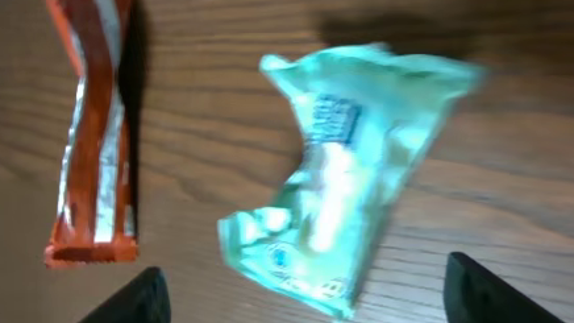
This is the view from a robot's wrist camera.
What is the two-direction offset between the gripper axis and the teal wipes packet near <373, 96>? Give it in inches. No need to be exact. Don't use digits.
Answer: Right by one inch / up by one inch
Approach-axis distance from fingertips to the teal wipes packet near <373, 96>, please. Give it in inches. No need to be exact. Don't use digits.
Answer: Three inches
